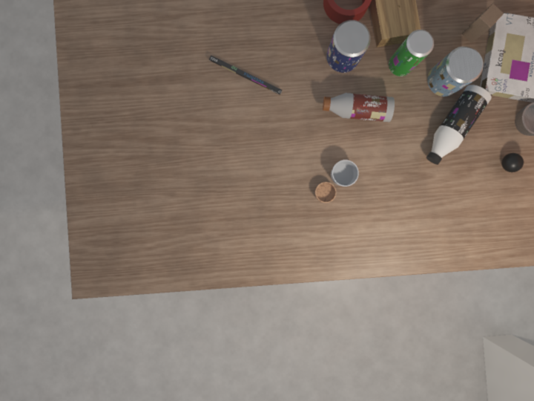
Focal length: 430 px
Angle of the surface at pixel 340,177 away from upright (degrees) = 90
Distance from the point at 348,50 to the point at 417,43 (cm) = 13.0
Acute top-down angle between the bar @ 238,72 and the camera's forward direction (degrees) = 64
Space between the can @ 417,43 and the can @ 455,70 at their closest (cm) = 3.9
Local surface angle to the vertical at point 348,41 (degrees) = 90
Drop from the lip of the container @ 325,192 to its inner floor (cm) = 1.5
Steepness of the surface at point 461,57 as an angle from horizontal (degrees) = 0
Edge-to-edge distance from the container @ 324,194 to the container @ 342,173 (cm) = 0.7
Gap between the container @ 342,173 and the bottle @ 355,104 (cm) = 9.3
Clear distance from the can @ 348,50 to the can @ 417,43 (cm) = 6.5
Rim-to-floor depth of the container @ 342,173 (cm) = 3.5
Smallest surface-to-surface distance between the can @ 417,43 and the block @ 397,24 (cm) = 2.2
